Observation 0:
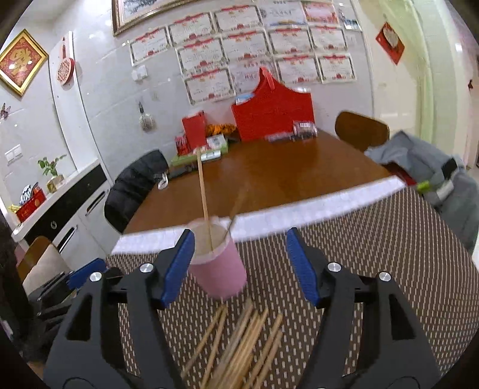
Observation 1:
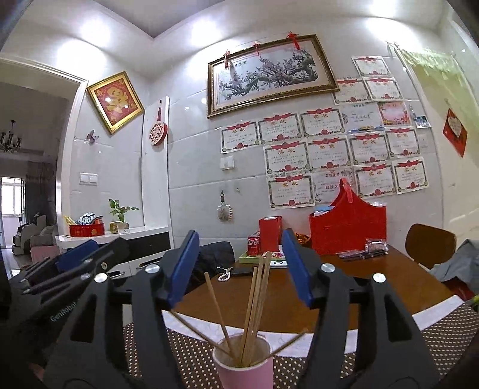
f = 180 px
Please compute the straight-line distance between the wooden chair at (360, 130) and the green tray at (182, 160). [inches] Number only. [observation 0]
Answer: 34.6
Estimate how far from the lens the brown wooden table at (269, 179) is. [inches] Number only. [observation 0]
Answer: 21.5
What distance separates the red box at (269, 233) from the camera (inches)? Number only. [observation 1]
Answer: 37.7
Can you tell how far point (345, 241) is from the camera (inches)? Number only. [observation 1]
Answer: 29.6
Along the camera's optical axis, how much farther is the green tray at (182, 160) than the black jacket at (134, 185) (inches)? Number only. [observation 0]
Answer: 6.8
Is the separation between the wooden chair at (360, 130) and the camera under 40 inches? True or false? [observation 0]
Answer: true
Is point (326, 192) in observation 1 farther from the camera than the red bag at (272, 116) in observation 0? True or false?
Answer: true
